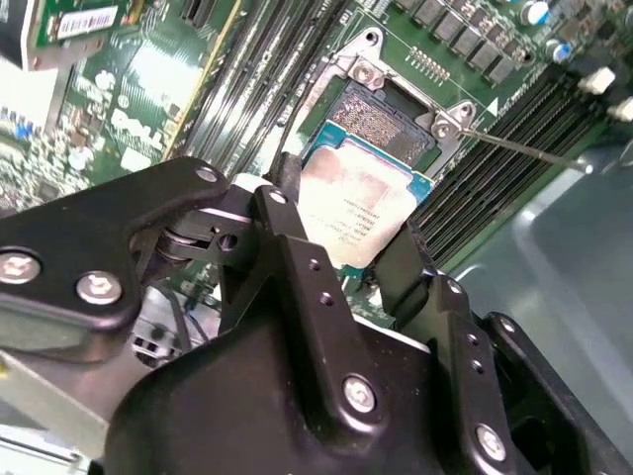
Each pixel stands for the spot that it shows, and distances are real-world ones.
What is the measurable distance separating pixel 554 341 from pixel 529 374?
0.243ft

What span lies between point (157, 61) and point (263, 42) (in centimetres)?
5.0

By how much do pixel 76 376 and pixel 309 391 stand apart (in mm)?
36

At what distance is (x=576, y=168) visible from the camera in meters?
0.196

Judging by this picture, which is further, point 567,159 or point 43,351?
point 567,159

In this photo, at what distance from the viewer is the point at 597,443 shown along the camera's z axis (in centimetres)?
8.6

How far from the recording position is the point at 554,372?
105 millimetres

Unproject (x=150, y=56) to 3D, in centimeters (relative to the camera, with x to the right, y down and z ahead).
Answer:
(-7.5, -8.1, 17.6)

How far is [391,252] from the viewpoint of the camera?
0.505 ft

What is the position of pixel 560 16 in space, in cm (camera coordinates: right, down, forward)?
(10.2, -9.1, 16.2)

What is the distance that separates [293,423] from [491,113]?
17.4 cm

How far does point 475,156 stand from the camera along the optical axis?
0.195 m

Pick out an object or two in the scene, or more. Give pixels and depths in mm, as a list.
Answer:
- cpu (361, 203): 146 mm
- open socket (382, 119): 186 mm

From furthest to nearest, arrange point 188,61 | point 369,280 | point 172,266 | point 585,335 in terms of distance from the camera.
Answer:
1. point 369,280
2. point 188,61
3. point 585,335
4. point 172,266

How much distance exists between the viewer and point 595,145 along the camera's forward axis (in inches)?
7.51

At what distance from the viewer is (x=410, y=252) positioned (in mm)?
141

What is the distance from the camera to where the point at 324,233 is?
0.153 metres
